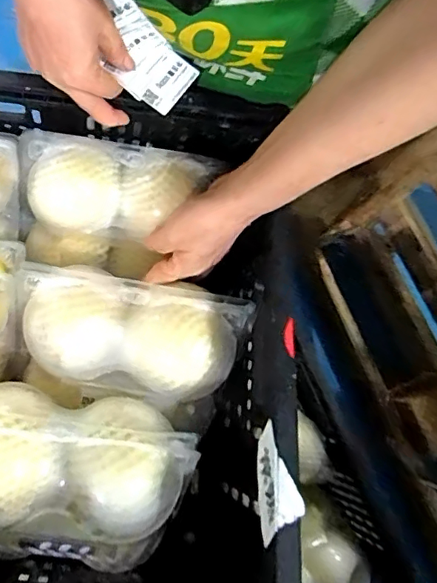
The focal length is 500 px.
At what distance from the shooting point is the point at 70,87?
0.356 metres

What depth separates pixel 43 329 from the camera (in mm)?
424

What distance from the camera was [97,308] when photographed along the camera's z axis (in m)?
0.433

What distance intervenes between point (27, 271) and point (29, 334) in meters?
0.054

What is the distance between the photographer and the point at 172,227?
414 millimetres

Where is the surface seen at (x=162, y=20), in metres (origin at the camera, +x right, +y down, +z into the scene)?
(-0.042, -0.206, 0.349)

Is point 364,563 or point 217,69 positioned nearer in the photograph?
point 217,69

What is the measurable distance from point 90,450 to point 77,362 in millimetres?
67

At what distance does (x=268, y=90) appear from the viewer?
1.383ft

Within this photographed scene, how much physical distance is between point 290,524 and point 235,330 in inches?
5.63

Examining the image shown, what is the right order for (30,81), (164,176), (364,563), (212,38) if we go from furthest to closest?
(364,563) > (164,176) > (30,81) > (212,38)

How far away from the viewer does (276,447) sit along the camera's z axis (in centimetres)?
38.0

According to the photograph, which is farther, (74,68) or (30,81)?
(30,81)

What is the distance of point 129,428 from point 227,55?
0.980 feet

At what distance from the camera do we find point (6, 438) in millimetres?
379

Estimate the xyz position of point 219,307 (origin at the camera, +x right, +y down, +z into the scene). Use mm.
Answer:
(-2, 9, 441)

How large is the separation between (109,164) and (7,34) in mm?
1042

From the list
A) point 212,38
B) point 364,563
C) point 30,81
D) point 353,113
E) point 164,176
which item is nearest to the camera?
point 353,113

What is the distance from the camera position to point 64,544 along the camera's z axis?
0.430m

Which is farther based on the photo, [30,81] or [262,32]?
[30,81]

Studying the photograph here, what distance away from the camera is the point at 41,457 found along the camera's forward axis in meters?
0.390

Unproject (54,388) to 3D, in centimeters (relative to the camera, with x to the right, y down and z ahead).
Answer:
(-14.9, 8.2, 46.1)

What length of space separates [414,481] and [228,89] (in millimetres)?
900
